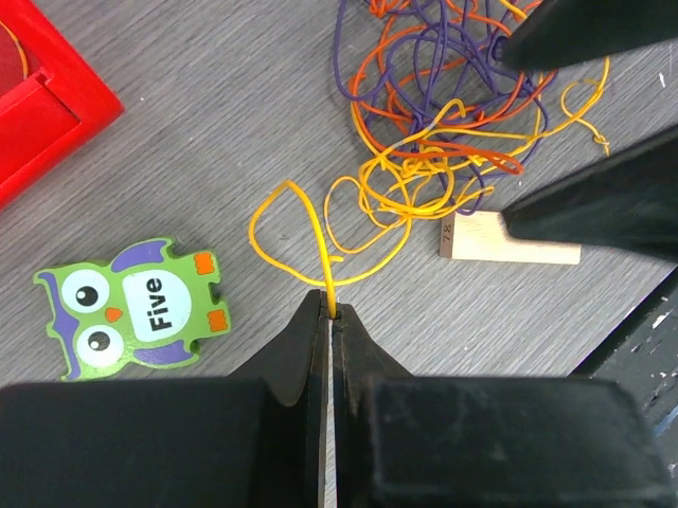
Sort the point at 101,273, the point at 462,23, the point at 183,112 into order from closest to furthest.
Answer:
the point at 101,273 < the point at 183,112 < the point at 462,23

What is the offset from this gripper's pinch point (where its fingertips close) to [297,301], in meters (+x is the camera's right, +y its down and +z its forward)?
(-0.017, 0.004, 0.071)

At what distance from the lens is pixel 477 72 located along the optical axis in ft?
0.768

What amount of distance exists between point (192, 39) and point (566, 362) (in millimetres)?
257

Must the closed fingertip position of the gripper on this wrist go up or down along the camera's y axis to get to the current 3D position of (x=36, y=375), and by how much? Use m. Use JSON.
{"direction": "down", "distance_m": 0.034}

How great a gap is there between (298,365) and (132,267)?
12.4 cm

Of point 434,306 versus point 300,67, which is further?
point 434,306

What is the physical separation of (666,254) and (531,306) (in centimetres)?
13.6

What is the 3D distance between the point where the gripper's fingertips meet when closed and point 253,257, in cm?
7.7

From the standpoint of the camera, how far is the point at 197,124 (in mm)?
204

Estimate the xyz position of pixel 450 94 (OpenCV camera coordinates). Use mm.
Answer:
(57, -81, 232)

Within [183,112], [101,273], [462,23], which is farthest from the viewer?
[462,23]

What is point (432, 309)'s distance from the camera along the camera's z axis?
0.238 metres

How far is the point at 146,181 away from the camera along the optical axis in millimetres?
201

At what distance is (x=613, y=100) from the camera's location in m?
0.256

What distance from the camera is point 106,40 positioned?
0.193 meters

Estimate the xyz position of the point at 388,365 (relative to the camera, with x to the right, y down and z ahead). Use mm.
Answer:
(10, 22, 89)

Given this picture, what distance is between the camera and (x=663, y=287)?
0.903 feet

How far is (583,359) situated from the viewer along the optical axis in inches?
10.35

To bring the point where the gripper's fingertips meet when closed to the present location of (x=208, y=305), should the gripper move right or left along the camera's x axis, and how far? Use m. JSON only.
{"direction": "left", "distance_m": 0.052}

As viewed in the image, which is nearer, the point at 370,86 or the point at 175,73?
the point at 175,73

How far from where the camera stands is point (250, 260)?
214 mm

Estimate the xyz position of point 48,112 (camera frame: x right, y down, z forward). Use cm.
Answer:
(-9.9, -4.8, 15.5)

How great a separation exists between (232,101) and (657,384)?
293mm

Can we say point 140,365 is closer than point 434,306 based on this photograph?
Yes
